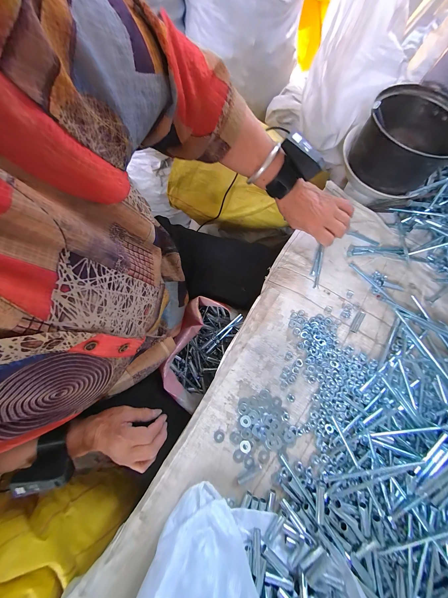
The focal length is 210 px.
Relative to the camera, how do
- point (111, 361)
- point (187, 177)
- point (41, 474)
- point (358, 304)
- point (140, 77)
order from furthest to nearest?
point (187, 177) → point (358, 304) → point (41, 474) → point (111, 361) → point (140, 77)

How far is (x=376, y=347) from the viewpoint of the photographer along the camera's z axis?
1.257ft

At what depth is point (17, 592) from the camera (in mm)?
302

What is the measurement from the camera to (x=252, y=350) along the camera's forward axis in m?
0.38

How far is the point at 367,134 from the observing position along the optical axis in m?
0.35

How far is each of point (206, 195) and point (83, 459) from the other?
708 mm

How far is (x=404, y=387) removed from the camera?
1.141ft

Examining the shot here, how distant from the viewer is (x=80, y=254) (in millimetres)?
197

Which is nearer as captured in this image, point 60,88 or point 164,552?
point 60,88

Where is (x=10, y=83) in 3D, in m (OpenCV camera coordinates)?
(-0.129, -0.130, 0.124)

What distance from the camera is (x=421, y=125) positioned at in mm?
375

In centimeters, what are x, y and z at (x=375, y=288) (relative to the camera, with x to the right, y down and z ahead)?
(29.9, -2.1, 40.6)

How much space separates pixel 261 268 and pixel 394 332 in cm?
28.7

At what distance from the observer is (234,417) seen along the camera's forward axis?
0.35m

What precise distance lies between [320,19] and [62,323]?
39.76 inches

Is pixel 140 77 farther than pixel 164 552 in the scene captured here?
No

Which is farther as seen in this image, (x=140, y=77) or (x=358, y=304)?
(x=358, y=304)

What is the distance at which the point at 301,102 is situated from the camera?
464 mm

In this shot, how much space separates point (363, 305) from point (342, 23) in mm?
521

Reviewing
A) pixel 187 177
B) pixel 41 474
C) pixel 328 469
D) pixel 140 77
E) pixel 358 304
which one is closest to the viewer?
pixel 140 77

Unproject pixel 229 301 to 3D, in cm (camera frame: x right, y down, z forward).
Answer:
(1.2, 0.7, 49.3)

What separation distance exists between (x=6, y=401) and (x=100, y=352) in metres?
0.08

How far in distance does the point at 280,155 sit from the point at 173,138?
16.3 centimetres
